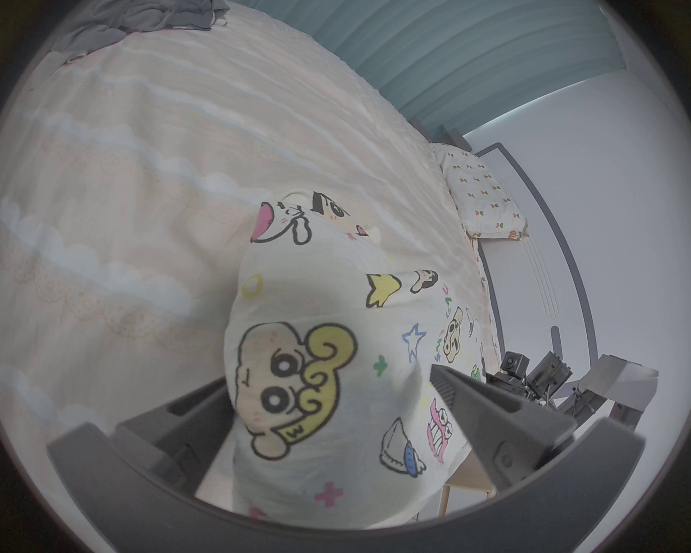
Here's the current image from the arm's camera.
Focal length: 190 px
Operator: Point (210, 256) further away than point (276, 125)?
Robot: nope
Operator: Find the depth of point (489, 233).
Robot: 0.706m
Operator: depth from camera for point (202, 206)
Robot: 0.090m
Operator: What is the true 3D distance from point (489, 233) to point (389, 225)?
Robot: 0.782m
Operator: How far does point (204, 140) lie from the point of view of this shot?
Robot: 0.097m
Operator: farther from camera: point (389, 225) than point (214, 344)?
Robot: yep
